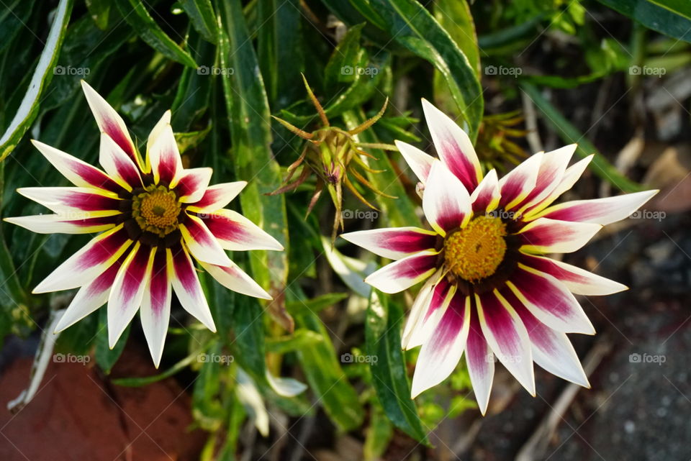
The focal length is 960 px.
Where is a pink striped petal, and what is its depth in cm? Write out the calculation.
Position in the image: (599, 208)
Edge pixels: (536, 216), (657, 192)
Size in pixels = sqrt((657 - 536)**2 + (216 - 192)**2) = 123 px
Physical size ~ 3.1 cm
Depth = focal length * physical size / size in pixels = 960 * 3.1 / 123 = 24.2 cm
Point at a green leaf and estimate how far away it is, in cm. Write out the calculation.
Position in the image: (391, 366)
Edge pixels: (373, 290), (418, 441)
Size in pixels = sqrt((418 - 373)**2 + (441 - 290)**2) = 158 px
Physical size ~ 4.7 cm
Depth = focal length * physical size / size in pixels = 960 * 4.7 / 158 = 28.6 cm
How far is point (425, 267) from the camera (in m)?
0.244
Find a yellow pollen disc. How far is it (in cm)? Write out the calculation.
Position in the image: (476, 249)
Edge pixels: (453, 272), (502, 222)
Size in pixels = sqrt((502 - 453)**2 + (272 - 222)**2) = 70 px
Physical size ~ 1.8 cm
Depth = focal length * physical size / size in pixels = 960 * 1.8 / 70 = 24.7 cm
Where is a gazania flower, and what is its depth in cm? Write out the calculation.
Position in the image: (493, 262)
Edge pixels: (448, 117), (484, 411)
Size in pixels = sqrt((484 - 448)**2 + (411 - 117)**2) = 296 px
Physical size ~ 7.5 cm
Depth = focal length * physical size / size in pixels = 960 * 7.5 / 296 = 24.3 cm
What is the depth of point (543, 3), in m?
0.324
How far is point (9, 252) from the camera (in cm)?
30.4
